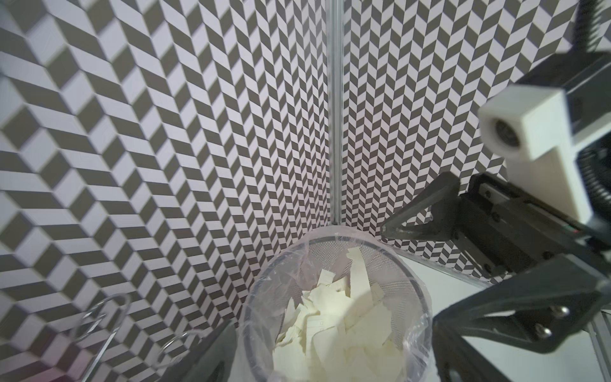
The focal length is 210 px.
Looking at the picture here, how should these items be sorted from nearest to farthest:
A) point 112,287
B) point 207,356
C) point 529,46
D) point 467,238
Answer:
point 207,356, point 467,238, point 112,287, point 529,46

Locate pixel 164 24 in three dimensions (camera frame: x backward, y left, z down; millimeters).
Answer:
(-257, 193, -204)

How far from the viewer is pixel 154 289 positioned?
336mm

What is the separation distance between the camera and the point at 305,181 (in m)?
0.60

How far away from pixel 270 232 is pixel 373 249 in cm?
28.4

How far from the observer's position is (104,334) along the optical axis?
299mm

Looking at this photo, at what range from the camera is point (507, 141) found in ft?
0.41

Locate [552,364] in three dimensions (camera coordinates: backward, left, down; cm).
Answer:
(-45.1, -48.8, 31.8)

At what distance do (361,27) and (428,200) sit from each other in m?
0.48

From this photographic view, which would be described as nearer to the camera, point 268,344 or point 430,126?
point 268,344

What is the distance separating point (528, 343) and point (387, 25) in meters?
0.55

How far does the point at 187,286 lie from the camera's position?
15.07 inches

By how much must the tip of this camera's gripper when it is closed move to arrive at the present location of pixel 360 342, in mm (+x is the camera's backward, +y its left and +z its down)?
(-222, -54, 140)

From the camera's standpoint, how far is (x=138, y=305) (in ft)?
1.06

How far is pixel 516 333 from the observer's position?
13.3 cm

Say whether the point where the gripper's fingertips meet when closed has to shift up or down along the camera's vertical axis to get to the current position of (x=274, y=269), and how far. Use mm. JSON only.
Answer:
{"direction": "down", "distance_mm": 41}

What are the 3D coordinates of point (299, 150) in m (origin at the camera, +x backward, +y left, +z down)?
(-0.543, 0.061, -0.130)

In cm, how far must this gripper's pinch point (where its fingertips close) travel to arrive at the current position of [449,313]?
8.6

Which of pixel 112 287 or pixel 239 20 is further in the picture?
pixel 239 20

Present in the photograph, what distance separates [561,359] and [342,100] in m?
0.75

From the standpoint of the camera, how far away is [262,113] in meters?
0.41

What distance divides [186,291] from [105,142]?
0.25 m

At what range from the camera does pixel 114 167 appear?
257 millimetres

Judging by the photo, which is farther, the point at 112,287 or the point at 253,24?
the point at 253,24

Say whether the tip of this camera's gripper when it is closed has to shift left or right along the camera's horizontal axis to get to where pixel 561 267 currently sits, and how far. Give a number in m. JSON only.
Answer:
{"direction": "right", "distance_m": 0.123}

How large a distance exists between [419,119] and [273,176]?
14.79 inches

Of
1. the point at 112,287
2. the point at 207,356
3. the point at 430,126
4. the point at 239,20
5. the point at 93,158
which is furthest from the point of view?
the point at 430,126
